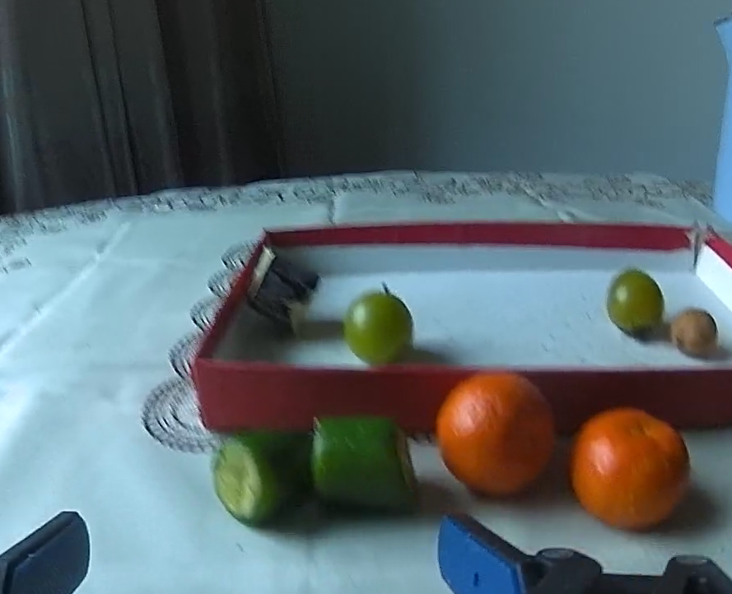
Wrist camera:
| the surface at x=709, y=233 / the surface at x=647, y=542 distance | 284 mm |
| the surface at x=328, y=194 / the surface at x=348, y=357 distance | 347 mm |
| the surface at x=463, y=9 / the surface at x=678, y=279 distance | 968 mm |
| camera depth of the surface at x=709, y=233 | 391 mm |
| viewer distance to the surface at x=348, y=357 | 310 mm |
| depth of the surface at x=463, y=9 | 1172 mm |
| further back: the surface at x=647, y=542 or the surface at x=678, y=279 | the surface at x=678, y=279 |
| the surface at x=328, y=194 depth | 628 mm |
